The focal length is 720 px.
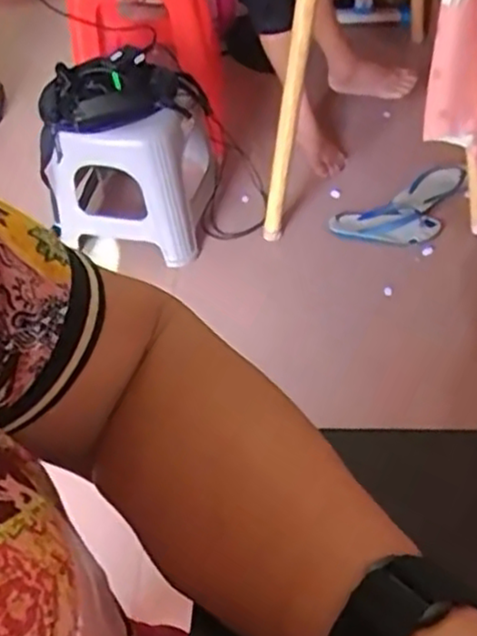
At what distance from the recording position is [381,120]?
196.5 centimetres

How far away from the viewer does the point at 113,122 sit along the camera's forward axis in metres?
1.378

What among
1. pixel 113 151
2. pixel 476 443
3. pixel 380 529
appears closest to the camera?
pixel 380 529

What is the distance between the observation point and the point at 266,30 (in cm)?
161.1

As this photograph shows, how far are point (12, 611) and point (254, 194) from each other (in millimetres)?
1509

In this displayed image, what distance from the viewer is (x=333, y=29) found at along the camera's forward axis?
5.502ft

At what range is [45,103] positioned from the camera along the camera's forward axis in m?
1.399

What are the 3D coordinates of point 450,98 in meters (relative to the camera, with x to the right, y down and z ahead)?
(0.376, -0.390, 1.249)

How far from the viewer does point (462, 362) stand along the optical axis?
4.758 ft

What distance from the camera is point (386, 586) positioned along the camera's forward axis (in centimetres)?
23.0

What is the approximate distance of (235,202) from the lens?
1707 millimetres

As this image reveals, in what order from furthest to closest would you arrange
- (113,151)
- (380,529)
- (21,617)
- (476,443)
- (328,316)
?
(328,316) > (113,151) > (476,443) > (380,529) > (21,617)

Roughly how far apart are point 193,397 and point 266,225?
1.328 meters

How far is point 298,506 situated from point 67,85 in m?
1.289

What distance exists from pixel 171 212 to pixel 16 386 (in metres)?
1.221

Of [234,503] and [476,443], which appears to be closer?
[234,503]

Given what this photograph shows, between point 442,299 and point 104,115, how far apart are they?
778 millimetres

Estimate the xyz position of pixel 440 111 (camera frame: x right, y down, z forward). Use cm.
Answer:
(37.2, -38.1, 129.7)

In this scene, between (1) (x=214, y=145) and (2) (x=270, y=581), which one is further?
(1) (x=214, y=145)

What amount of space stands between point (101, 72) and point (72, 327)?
123.4cm

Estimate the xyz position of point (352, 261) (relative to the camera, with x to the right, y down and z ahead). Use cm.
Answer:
(25.4, -12.4, 157.1)

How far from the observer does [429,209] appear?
1.615m

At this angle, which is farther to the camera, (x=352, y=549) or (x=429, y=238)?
(x=429, y=238)
